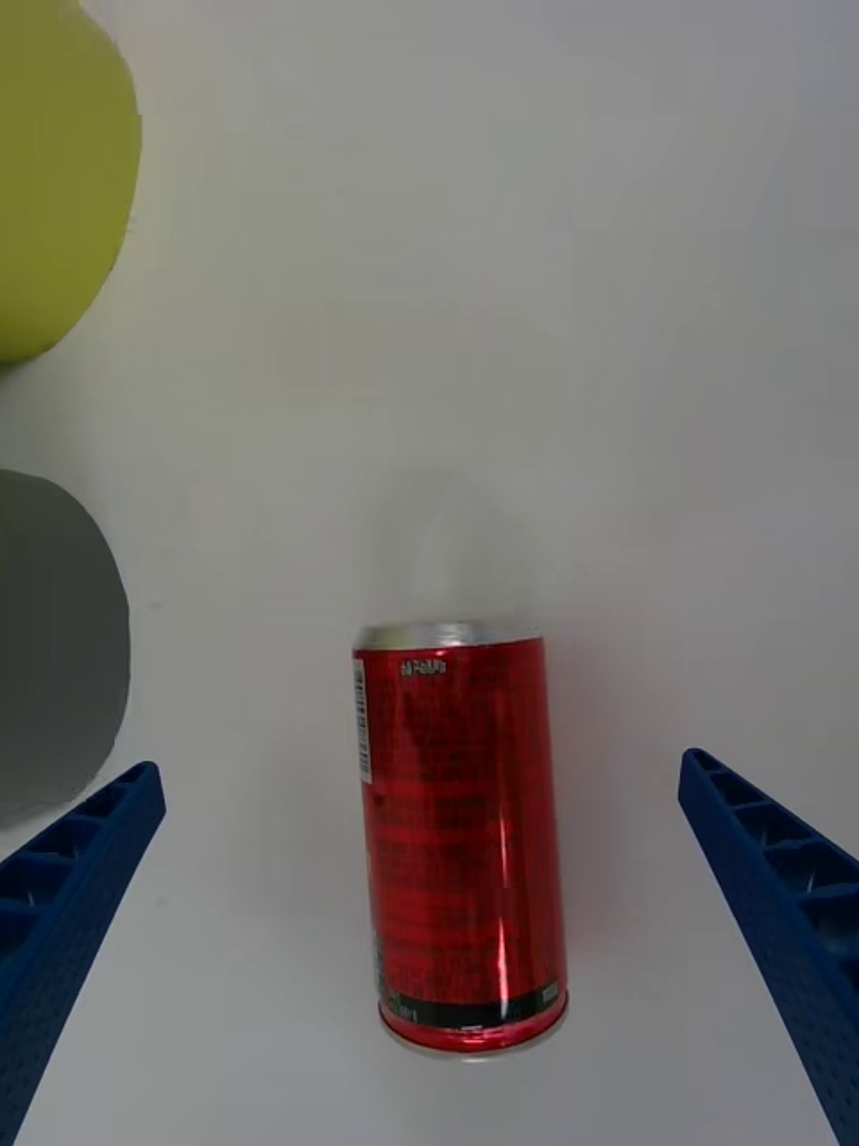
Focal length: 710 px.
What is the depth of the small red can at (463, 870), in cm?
16.6
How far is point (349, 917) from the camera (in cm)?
23.8
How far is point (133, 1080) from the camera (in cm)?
28.7
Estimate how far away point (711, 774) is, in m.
0.138
